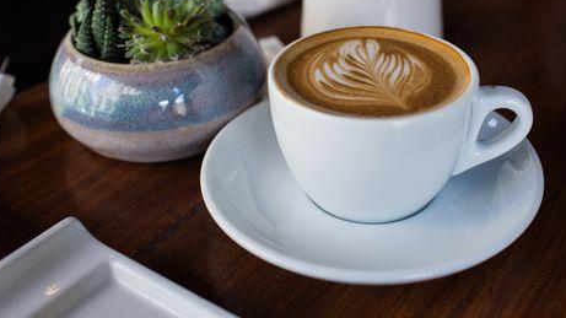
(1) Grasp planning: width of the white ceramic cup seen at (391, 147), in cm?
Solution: 9.2 cm.
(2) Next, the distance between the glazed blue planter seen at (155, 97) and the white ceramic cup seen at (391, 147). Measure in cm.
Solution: 13.0 cm.
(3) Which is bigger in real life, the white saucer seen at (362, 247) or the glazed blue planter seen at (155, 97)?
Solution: The white saucer.
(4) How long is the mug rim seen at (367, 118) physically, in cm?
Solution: 9.6 cm.
